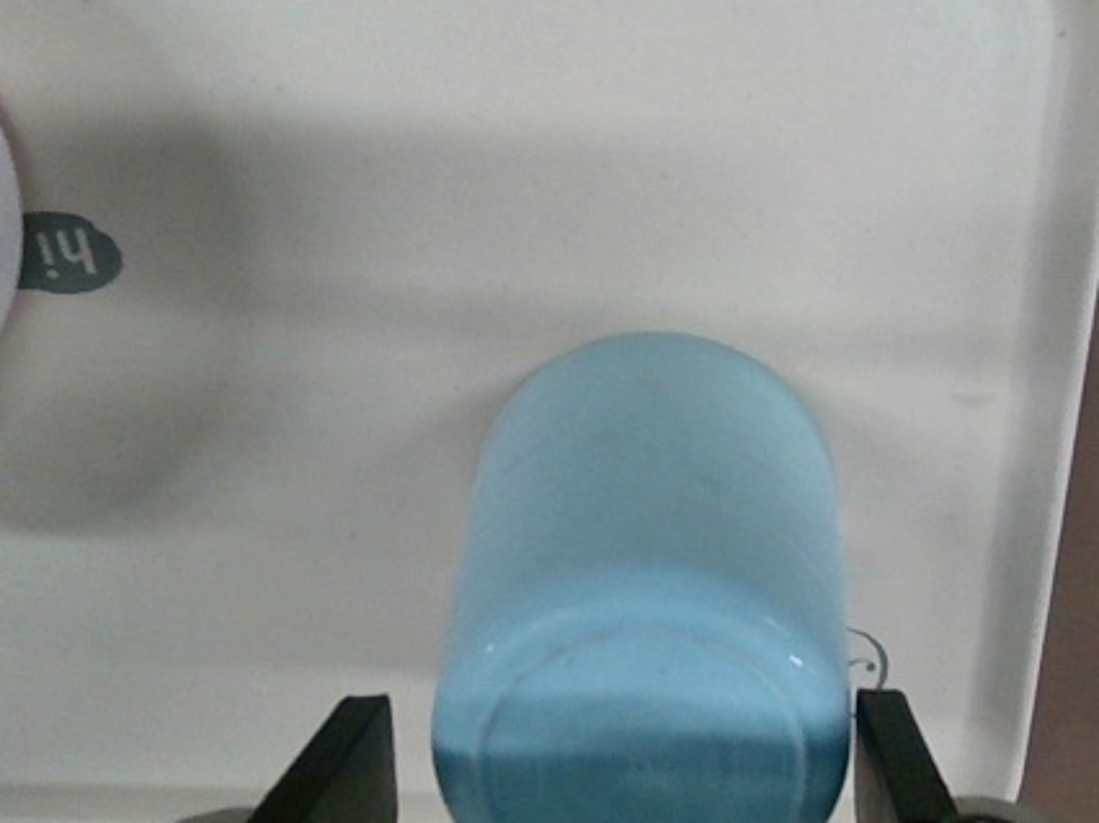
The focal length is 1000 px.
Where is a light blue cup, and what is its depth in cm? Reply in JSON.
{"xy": [643, 695], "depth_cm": 12.8}
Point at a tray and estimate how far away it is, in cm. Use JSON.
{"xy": [419, 101], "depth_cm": 18.5}
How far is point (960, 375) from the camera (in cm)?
20.2
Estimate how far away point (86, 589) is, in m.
0.210
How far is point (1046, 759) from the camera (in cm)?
23.1
